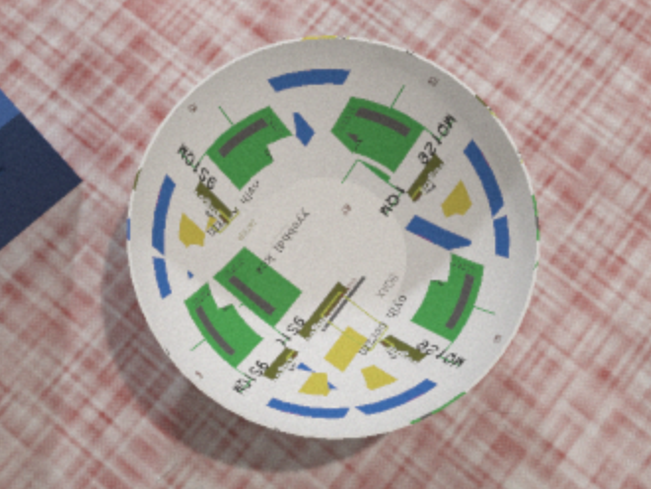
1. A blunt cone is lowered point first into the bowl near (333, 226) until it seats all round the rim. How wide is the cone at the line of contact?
139 millimetres
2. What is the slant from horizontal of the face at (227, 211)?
46 degrees
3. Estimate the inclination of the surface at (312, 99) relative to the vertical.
35 degrees
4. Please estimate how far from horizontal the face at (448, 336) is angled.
54 degrees
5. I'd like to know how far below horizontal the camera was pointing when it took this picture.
78 degrees
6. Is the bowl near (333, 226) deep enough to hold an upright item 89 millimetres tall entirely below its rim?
nope
